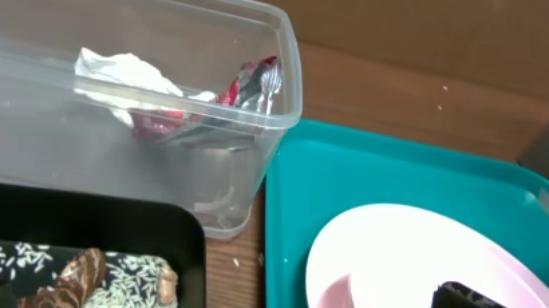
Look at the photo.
Comparing pixel (x=182, y=26) and pixel (x=90, y=162), the smaller distance from the camera belongs to pixel (x=90, y=162).
Comparing pixel (x=305, y=217) and pixel (x=205, y=142), the smaller distance from the camera belongs to pixel (x=205, y=142).
Comparing pixel (x=279, y=263) and pixel (x=347, y=0), the smaller distance from the camera belongs to pixel (x=279, y=263).
Pixel (x=407, y=220) is at a depth of 34.6cm.
A straight line from pixel (x=279, y=263) to pixel (x=182, y=26) would be 22.6cm long.
